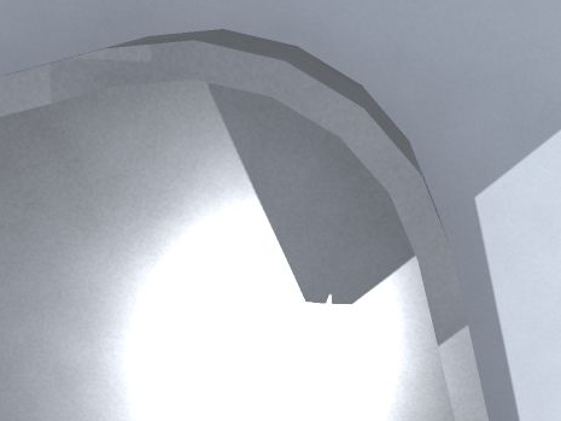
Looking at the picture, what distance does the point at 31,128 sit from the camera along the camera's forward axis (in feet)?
0.50

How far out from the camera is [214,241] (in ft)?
0.52

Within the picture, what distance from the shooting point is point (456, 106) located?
14.7 centimetres

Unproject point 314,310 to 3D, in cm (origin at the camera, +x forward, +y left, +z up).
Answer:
(16.0, -0.7, -2.2)

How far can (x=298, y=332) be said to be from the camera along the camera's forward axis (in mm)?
162

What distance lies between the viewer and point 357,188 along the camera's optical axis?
15.1 centimetres

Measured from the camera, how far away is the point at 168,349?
16.6cm

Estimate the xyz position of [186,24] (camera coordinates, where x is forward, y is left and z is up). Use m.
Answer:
(0.148, 0.018, 0.037)

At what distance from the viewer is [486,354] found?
0.534 ft

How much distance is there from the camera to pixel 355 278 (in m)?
0.16

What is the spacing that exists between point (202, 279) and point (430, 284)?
0.176 ft

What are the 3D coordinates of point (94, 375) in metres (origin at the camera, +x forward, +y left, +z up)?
(0.170, 0.042, -0.038)

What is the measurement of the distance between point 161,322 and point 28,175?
0.04 metres

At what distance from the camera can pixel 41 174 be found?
0.514 ft
